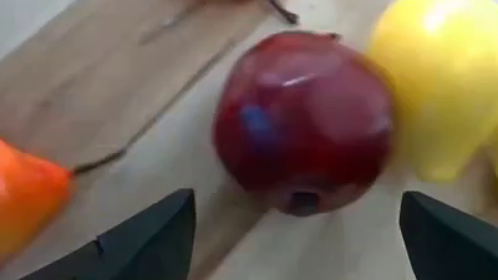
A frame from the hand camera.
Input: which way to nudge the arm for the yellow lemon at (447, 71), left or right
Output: Right
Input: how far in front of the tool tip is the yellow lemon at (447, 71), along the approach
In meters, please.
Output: Around 0.012 meters
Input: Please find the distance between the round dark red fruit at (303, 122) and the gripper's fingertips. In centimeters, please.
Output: Around 2.9 centimeters
